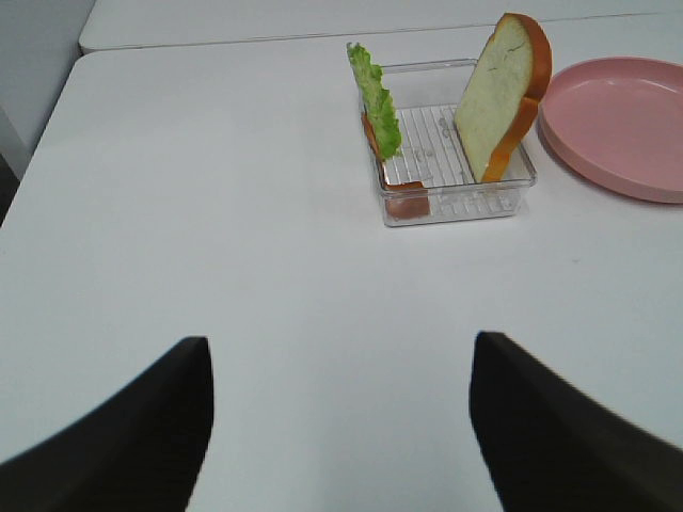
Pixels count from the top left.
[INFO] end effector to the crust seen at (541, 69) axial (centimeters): 33
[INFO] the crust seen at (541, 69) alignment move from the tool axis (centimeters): right by 16 and up by 4
